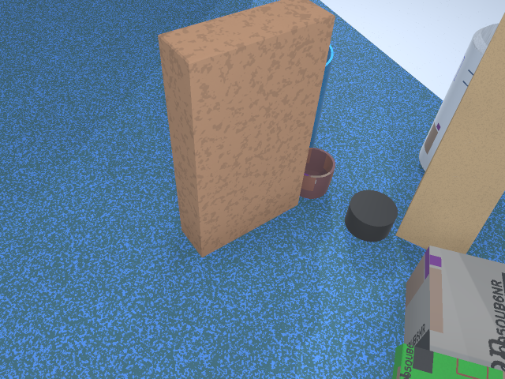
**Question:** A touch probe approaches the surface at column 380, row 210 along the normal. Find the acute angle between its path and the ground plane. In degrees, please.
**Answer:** about 90 degrees

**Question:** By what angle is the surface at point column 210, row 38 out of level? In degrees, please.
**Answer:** about 0 degrees

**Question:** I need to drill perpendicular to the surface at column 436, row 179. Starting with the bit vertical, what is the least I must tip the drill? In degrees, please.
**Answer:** about 70 degrees

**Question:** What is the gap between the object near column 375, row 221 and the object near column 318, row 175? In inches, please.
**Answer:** about 1 inch

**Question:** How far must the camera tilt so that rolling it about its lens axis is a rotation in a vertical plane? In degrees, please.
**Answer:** about 48 degrees

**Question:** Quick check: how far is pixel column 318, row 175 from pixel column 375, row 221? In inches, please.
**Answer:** about 3 inches

